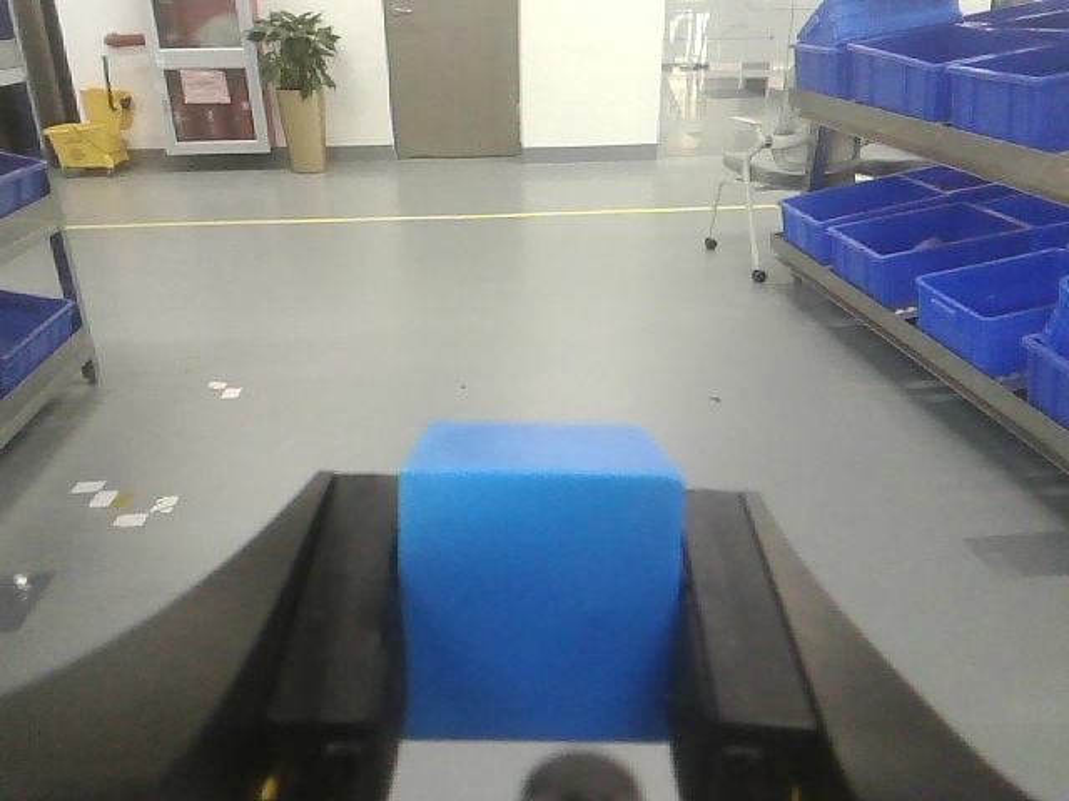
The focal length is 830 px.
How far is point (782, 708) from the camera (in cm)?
7.7
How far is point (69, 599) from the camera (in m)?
1.577
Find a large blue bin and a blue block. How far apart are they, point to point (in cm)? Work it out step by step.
Large blue bin: pixel (899, 70), depth ≈ 213.1 cm
Blue block: pixel (540, 566), depth ≈ 9.5 cm
Difference across the image ≈ 124.3 cm
Depth difference = 213.1 - 9.5 = 203.6 cm
Straight-line distance = sqrt(difference across the image^2 + depth difference^2) = sqrt(124.3^2 + 203.6^2) = 238.5 cm
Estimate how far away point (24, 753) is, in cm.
6.2
